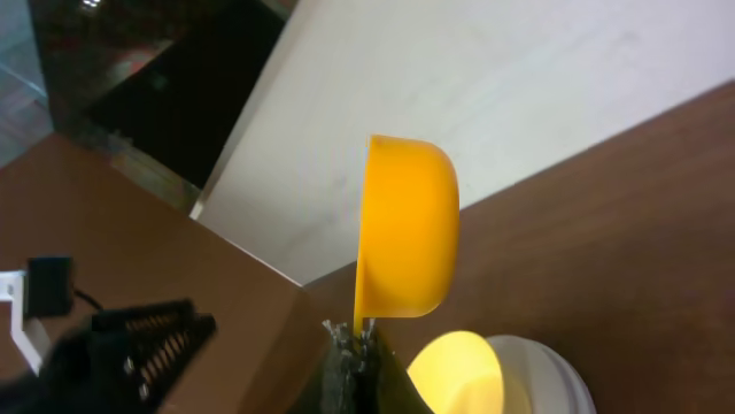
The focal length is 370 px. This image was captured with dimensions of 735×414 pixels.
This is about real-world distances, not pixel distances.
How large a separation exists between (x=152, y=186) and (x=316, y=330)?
615mm

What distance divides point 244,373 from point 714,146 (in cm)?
98.4

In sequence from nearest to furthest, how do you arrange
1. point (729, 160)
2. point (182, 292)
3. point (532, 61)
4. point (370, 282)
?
point (370, 282) < point (729, 160) < point (532, 61) < point (182, 292)

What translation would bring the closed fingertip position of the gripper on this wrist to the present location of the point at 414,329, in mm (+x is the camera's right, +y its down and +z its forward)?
(70, 137, 426)

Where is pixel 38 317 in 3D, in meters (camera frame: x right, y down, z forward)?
(-0.220, 0.075, 0.249)

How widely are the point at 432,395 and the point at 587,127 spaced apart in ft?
1.151

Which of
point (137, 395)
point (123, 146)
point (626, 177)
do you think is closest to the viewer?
point (137, 395)

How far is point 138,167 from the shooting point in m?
1.025

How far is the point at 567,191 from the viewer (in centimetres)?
44.2

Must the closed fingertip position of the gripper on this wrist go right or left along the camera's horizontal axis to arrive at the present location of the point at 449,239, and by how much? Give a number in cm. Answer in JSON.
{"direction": "right", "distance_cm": 2.5}

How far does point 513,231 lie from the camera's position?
47.6 centimetres

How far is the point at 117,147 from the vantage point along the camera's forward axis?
1.019m

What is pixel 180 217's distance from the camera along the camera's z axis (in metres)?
1.023

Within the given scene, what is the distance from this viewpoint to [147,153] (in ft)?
3.367

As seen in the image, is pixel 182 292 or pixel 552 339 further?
pixel 182 292

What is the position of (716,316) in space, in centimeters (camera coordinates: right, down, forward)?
(23.8, 7.5, 25.1)

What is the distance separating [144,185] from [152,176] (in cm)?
3.7

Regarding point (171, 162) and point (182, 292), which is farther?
point (171, 162)

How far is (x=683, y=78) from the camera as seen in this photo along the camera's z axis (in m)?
0.368

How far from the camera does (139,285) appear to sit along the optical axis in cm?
90.2

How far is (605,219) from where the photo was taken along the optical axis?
1.223 feet

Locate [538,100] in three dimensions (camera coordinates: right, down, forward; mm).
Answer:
(206, -125, 439)

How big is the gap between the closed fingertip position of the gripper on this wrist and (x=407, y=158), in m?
0.054

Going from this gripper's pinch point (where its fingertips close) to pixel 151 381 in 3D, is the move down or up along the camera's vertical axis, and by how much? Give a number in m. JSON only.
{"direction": "down", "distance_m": 0.084}

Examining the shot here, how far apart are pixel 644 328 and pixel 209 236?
999 mm

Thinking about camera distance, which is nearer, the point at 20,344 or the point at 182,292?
the point at 20,344

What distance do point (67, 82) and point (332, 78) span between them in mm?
792
